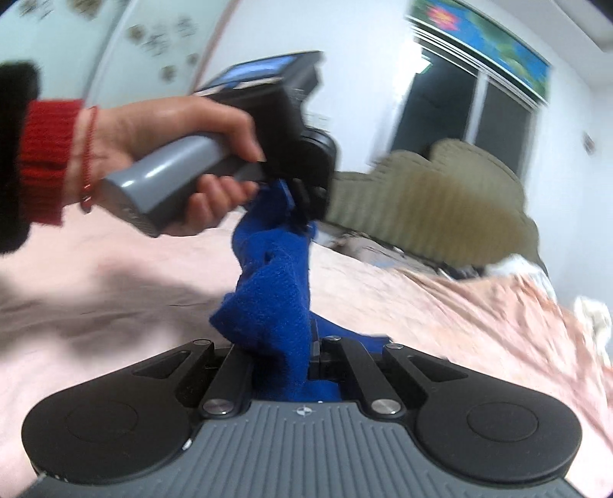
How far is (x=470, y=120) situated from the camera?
1.463 metres

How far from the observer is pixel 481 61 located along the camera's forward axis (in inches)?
52.39

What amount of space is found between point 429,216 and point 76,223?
5.359 feet

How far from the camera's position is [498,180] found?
4.845 feet

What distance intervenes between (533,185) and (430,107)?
95.6 cm

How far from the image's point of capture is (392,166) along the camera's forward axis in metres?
1.486

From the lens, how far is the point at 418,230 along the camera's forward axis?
5.148ft

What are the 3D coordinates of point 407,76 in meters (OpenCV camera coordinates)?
(0.639, -1.111, 1.418)

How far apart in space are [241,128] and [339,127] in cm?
149.1

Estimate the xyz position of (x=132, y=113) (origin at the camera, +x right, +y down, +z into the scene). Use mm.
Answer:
(-103, -86, 133)

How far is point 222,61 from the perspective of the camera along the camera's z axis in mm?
1382

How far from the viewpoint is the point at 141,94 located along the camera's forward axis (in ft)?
3.240

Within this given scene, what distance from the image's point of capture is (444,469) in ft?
0.120

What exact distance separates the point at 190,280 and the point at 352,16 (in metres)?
1.853

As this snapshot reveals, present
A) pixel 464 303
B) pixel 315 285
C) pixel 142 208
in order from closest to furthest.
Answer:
pixel 142 208, pixel 315 285, pixel 464 303

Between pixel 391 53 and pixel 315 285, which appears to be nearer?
pixel 315 285

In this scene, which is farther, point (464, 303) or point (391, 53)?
point (391, 53)
